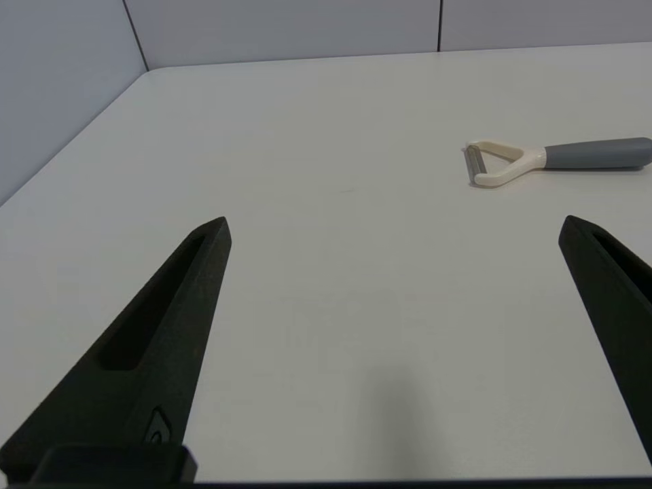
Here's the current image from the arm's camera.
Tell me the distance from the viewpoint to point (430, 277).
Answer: Around 0.263 m
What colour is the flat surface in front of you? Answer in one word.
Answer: White
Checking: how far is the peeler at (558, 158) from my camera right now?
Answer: Around 0.327 m
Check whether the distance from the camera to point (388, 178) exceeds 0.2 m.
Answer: Yes
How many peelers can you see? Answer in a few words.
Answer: Just one peeler
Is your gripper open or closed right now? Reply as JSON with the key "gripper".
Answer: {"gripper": "open"}
